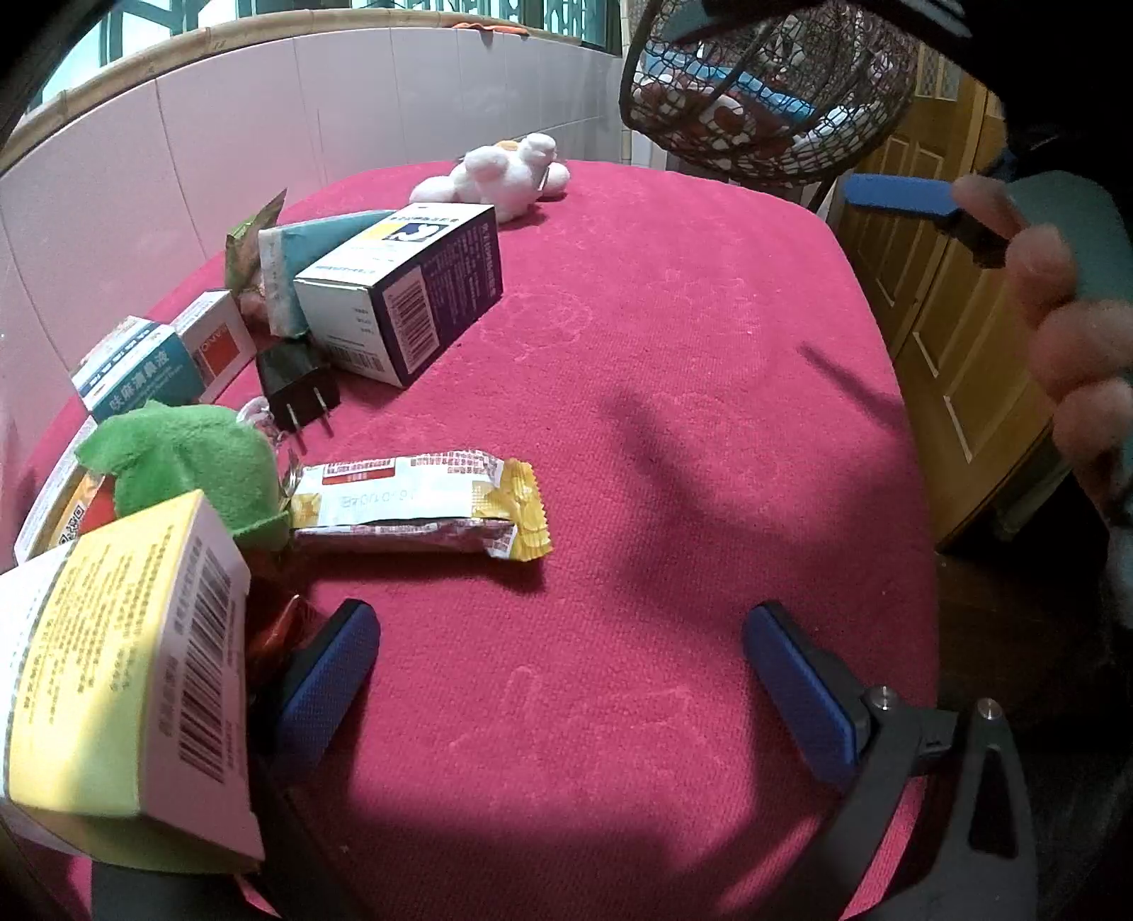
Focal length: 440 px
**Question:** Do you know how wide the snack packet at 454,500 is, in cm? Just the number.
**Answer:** 2.4

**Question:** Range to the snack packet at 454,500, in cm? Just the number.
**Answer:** 10.0

